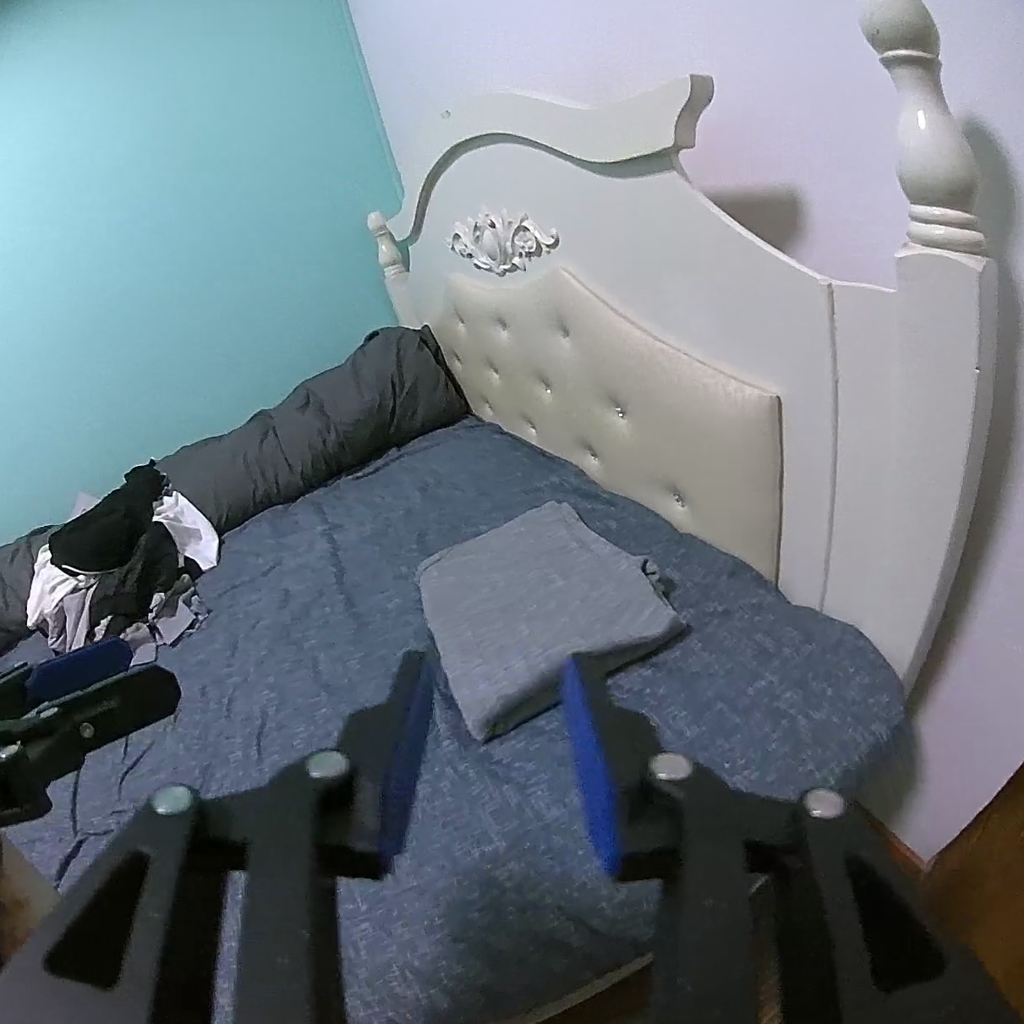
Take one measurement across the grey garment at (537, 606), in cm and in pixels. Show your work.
Actual size ≈ 22.5 cm
Endpoints: (441, 659), (632, 554)
Apparent size = √((632 − 441)² + (659 − 554)²) = 218 px
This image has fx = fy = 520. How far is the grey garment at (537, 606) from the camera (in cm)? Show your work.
Distance from the camera = focal length × actual size ÷ apparent size = 520 × 22.5 ÷ 218 = 53.7 cm
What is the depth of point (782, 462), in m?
0.432
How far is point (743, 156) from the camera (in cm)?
36.4
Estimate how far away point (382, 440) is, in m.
1.105
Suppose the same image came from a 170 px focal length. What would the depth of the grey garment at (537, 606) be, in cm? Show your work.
Distance from the camera = focal length × actual size ÷ apparent size = 170 × 22.5 ÷ 218 = 17.5 cm
